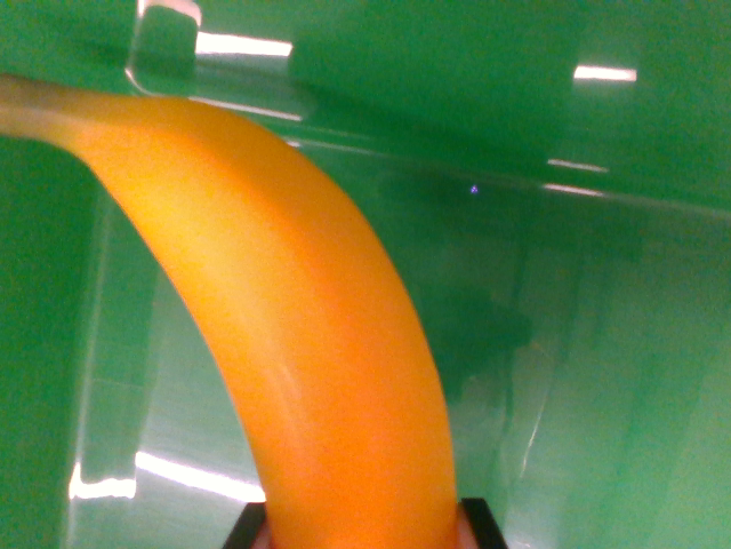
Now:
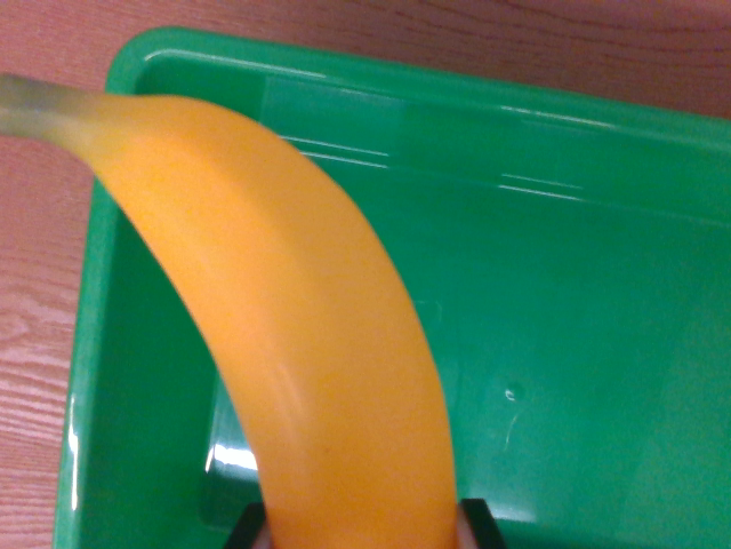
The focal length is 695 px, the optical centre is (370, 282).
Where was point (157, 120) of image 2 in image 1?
moved
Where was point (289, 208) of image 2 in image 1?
moved
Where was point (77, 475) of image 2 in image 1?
out of view
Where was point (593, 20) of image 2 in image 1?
out of view
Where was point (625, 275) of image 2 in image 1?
out of view
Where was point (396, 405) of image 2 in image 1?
moved
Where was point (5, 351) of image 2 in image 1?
out of view
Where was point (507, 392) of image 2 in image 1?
out of view
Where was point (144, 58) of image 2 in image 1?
out of view
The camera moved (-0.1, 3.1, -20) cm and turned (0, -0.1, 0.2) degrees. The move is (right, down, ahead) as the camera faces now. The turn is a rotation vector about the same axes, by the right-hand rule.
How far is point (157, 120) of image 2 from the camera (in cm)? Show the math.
Same point in image 1: it moved, so can't triangulate
Estimated depth ~ 12.7 cm
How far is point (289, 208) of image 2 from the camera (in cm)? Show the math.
Same point in image 1: it moved, so can't triangulate
Estimated depth ~ 12.2 cm
